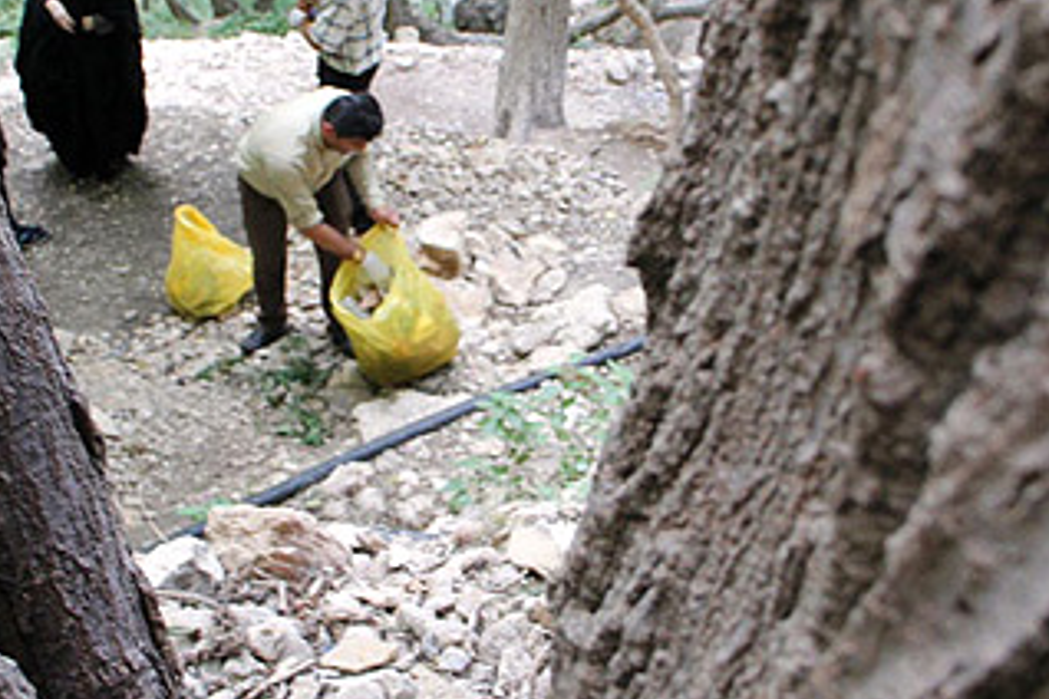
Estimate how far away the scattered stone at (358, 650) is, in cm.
258.0
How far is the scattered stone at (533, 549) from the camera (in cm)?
303.9
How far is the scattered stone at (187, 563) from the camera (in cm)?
291.0
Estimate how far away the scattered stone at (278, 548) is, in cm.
309.6
